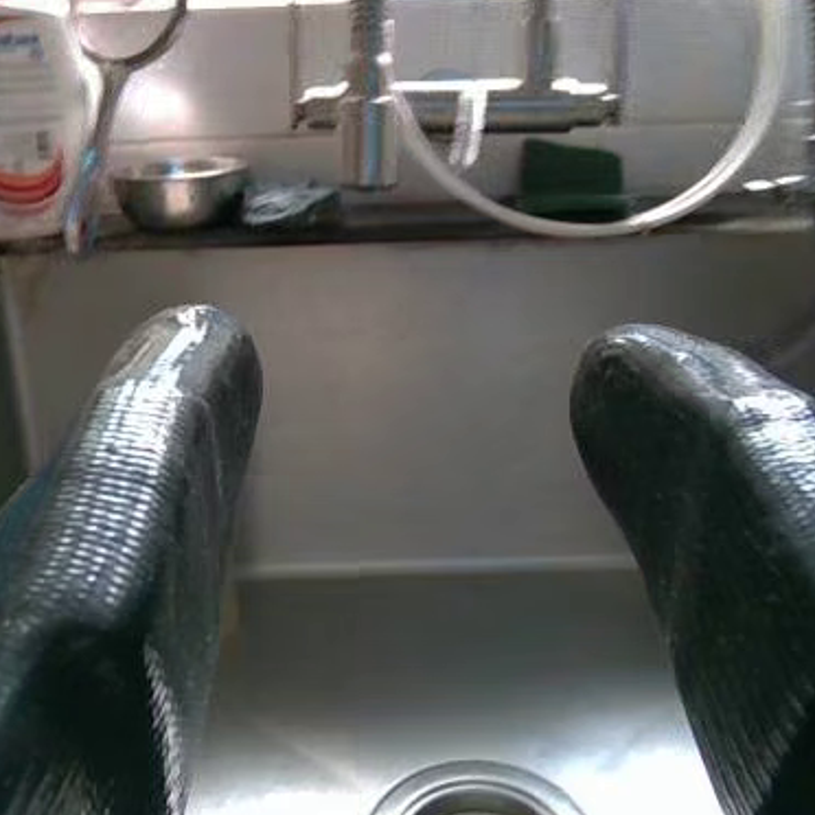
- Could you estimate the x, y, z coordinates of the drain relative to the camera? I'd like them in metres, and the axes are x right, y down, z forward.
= (0.048, 0.232, 0.402)
